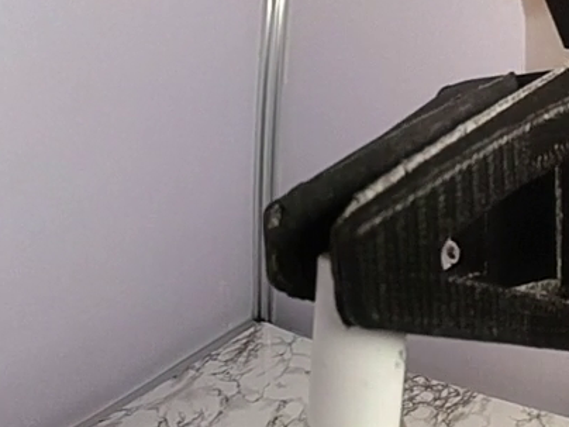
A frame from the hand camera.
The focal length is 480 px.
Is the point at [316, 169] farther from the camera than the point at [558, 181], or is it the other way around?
Looks like the point at [316, 169].
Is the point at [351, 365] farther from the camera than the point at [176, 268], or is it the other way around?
Looks like the point at [176, 268].
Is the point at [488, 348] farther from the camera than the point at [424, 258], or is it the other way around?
Looks like the point at [488, 348].
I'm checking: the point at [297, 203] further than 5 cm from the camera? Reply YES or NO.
YES
